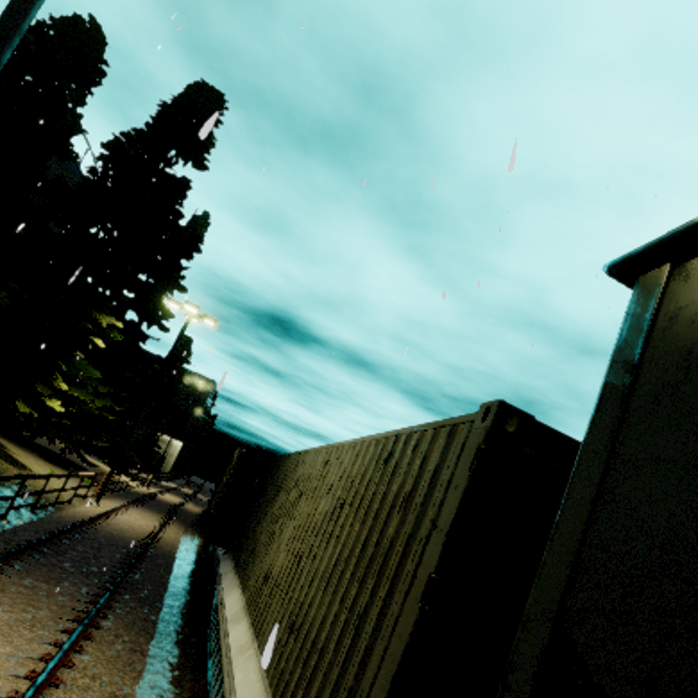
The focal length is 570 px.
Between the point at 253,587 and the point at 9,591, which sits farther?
the point at 9,591

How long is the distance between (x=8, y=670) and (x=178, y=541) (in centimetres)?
1838

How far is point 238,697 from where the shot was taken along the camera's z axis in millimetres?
4736

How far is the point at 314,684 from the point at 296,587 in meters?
1.75

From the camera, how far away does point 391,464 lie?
449 cm

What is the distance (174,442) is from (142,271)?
42.1 meters

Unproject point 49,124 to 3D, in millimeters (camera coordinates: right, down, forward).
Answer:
(-7586, -5557, 16048)

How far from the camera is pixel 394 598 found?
125 inches

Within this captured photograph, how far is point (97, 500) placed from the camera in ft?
84.2

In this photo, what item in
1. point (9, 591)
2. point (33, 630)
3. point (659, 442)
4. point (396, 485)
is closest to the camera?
point (659, 442)

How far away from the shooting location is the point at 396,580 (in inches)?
128

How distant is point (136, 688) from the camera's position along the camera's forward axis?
804 cm

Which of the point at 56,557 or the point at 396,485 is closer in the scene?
the point at 396,485

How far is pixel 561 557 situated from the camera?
1.49m

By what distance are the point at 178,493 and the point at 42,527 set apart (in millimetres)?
43503

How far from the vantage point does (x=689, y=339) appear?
1475 millimetres

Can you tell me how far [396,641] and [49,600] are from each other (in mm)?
9904

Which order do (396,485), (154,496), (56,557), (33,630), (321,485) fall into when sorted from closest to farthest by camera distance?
(396,485), (321,485), (33,630), (56,557), (154,496)

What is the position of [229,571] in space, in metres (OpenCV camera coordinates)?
(-2.23, 4.24, 10.47)

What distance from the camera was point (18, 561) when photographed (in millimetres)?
11926

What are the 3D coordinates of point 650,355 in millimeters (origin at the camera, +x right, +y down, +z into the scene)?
(864, 25, 1595)

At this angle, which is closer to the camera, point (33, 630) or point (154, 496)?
point (33, 630)

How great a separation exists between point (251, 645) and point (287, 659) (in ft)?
4.94
